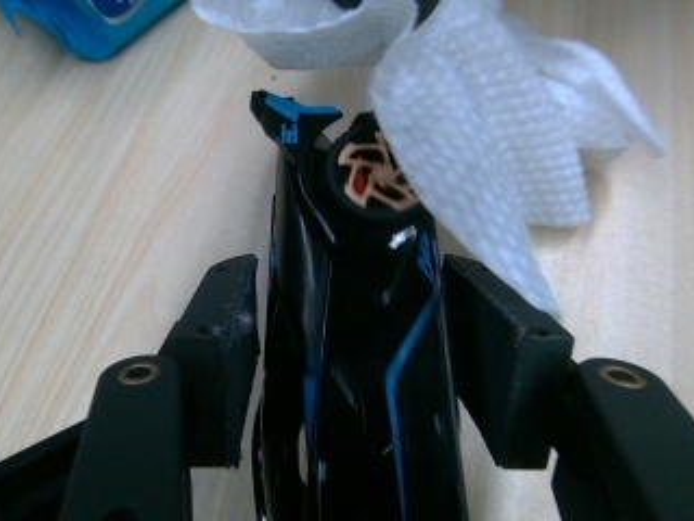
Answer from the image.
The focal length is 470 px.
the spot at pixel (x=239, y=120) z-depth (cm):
17.3
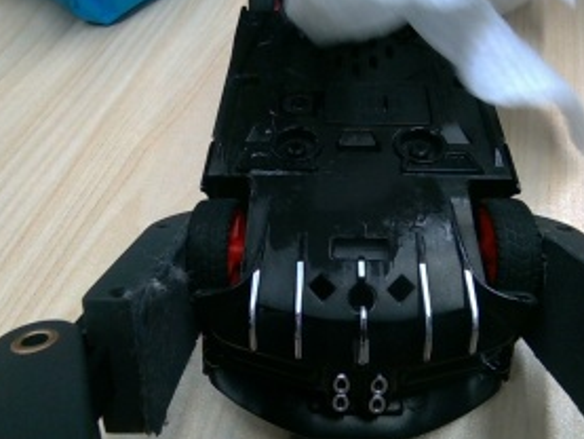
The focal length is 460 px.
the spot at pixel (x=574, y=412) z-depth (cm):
9.5
